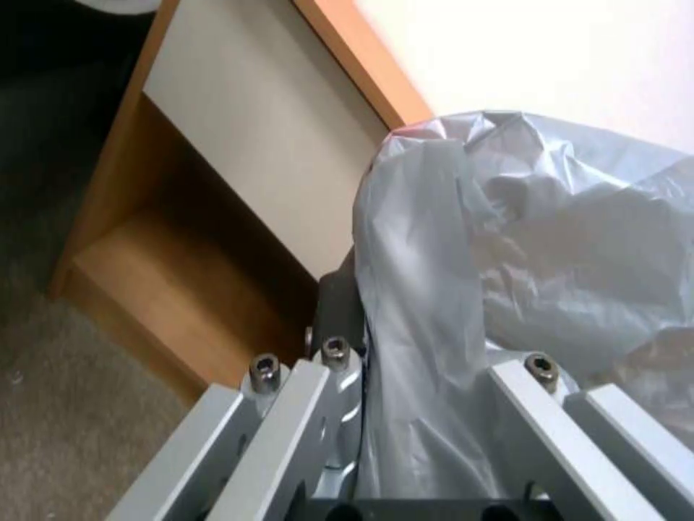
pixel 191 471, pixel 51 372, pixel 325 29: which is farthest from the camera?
pixel 51 372

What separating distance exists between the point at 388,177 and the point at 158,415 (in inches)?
18.93

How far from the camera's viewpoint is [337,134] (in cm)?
33.2

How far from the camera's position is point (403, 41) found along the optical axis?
589mm

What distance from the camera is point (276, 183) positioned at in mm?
358

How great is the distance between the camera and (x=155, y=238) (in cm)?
53.4

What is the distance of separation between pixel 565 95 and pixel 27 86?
772mm

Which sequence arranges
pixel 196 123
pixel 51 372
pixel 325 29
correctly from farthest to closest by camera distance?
pixel 51 372 → pixel 196 123 → pixel 325 29

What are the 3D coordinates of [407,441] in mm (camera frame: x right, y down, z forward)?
(16, 37, 96)

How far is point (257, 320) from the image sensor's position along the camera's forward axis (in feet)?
1.990

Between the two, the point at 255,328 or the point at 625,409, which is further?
the point at 255,328

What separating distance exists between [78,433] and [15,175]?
291mm

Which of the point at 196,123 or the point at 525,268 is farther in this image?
the point at 196,123

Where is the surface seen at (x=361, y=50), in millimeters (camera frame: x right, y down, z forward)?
(13, -150, 332)

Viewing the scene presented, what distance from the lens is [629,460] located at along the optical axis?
68 millimetres

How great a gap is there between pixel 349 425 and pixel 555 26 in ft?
2.138

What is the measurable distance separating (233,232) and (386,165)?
0.601 m

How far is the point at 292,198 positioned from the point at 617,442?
32.2cm

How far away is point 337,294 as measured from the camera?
0.119 metres

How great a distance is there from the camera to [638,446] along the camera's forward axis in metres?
0.066

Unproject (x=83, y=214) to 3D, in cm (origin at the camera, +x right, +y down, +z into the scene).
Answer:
(-31.2, -4.2, 41.0)

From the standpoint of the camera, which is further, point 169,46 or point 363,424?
point 169,46

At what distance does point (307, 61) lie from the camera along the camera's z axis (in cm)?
31.1
